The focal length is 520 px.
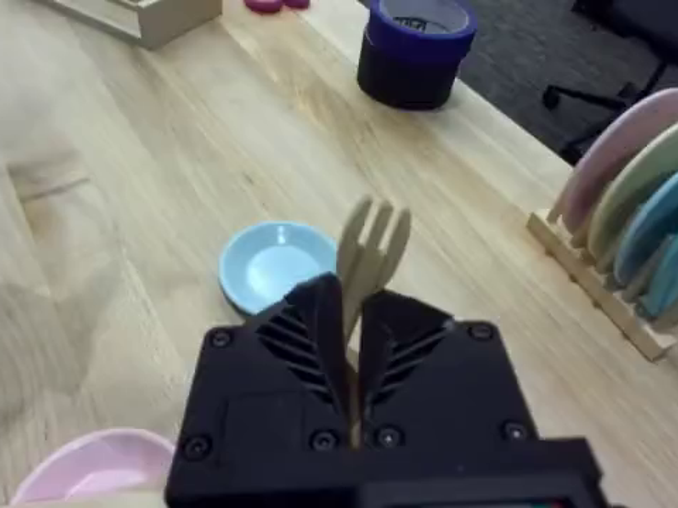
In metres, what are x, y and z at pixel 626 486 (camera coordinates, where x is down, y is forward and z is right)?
(0.122, 0.270, 0.151)

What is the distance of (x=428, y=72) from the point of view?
1.461 feet

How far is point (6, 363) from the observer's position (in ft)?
0.897

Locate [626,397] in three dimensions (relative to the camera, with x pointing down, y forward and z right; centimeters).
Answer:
(8.5, 30.5, 17.1)

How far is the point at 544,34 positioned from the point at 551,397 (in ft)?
9.055

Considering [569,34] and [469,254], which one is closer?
[469,254]

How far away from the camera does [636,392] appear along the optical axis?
1.012 ft

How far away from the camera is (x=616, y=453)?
28.1 cm

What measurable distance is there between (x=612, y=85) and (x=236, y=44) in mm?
2334

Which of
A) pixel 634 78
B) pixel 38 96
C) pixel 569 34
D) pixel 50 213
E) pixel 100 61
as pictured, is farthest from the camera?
pixel 569 34

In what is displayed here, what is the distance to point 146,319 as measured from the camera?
0.985 feet

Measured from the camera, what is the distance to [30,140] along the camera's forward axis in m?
0.386

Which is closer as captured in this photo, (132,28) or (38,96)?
(38,96)

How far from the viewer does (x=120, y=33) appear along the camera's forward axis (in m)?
0.489

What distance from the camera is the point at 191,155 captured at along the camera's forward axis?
0.397 metres

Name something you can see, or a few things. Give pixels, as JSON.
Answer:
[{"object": "fork", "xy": [372, 247]}]

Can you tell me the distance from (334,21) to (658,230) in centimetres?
41.2

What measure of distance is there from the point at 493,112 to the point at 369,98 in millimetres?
121
